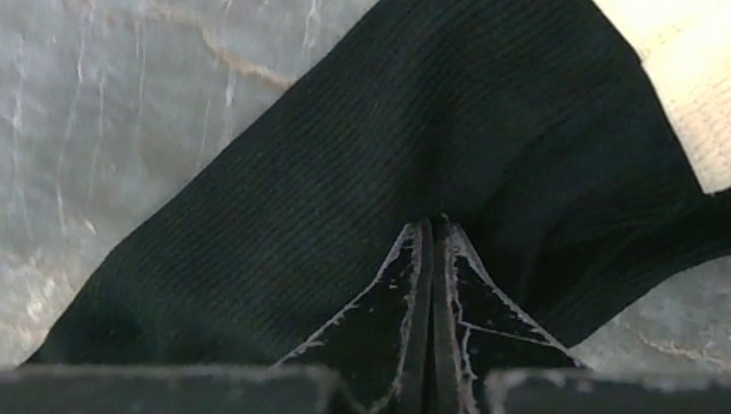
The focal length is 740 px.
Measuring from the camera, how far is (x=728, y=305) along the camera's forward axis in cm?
13.9

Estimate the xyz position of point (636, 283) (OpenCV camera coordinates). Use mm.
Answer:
(52, 15, 139)

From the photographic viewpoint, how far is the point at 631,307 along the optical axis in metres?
0.147

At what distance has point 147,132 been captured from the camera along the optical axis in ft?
0.611

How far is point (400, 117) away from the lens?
14.1 centimetres

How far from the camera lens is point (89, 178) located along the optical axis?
0.647ft

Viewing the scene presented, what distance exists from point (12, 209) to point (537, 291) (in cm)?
14.6

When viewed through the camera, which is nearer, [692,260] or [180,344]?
[692,260]

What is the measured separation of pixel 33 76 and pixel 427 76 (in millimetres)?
114

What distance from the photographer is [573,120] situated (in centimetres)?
13.0

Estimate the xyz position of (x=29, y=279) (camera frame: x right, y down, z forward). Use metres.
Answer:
(-0.091, 0.019, 0.214)

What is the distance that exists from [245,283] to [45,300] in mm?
78

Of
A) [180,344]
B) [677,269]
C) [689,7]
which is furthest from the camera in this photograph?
[180,344]

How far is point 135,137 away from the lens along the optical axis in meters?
0.188

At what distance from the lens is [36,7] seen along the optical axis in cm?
19.2

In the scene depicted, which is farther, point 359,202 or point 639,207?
point 359,202

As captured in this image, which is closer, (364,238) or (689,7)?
(689,7)

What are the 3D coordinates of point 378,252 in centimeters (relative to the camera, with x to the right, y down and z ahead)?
(0.3, 0.9, 15.2)

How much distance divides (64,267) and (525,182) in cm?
13.3

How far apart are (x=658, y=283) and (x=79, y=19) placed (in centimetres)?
14.9

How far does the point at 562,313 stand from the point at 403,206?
0.038 meters

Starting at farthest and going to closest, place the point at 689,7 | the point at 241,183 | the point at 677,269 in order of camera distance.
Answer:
the point at 241,183, the point at 677,269, the point at 689,7

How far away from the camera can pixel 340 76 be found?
5.82 inches
